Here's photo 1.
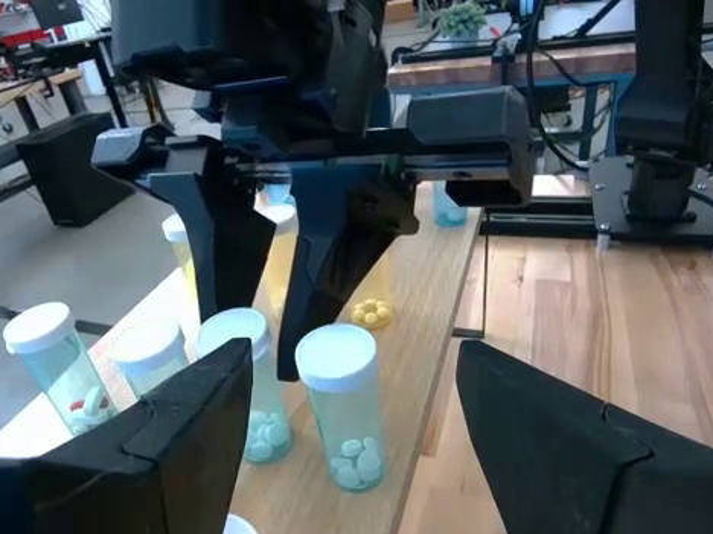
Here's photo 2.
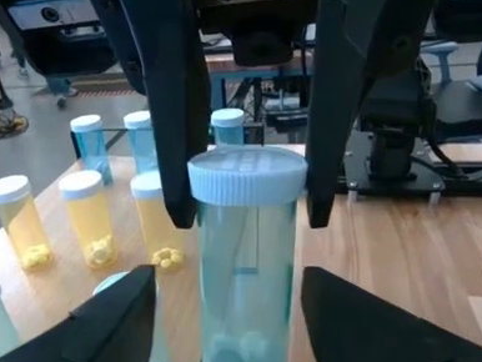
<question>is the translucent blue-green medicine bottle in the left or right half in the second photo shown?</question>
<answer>Left.</answer>
